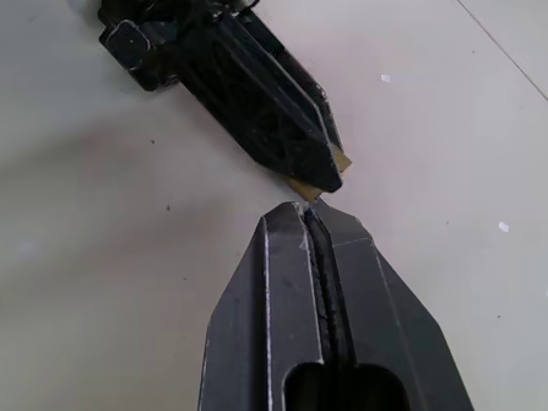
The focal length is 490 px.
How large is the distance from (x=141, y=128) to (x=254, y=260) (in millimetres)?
106

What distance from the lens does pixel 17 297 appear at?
0.408 ft

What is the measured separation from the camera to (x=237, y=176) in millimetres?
171

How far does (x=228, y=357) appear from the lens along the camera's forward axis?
0.202 ft

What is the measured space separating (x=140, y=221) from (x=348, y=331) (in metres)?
0.10

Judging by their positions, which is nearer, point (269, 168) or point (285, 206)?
point (285, 206)

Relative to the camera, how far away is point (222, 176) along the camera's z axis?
0.17 metres

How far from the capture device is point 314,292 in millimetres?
69

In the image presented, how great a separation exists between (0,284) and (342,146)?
0.12m

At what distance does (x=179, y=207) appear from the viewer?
0.16 meters

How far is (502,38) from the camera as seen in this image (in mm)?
280

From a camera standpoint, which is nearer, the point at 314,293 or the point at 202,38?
the point at 314,293

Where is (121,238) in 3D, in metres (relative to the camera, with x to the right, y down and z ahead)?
(-0.046, 0.010, 0.143)

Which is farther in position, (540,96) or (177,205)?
(540,96)

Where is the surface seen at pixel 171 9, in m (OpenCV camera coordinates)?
(-0.032, -0.062, 0.148)

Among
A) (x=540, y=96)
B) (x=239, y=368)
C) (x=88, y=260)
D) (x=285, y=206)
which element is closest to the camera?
(x=239, y=368)

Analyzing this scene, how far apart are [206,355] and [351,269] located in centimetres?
2.4

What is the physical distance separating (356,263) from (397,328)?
0.01 metres

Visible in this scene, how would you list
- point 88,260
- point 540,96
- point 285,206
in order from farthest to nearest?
point 540,96 → point 88,260 → point 285,206

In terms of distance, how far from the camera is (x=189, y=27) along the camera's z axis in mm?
148

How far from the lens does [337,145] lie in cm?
16.8

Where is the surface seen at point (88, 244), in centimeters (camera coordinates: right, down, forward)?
(-5.4, 1.2, 13.8)

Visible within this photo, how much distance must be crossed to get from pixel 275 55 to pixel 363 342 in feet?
0.39
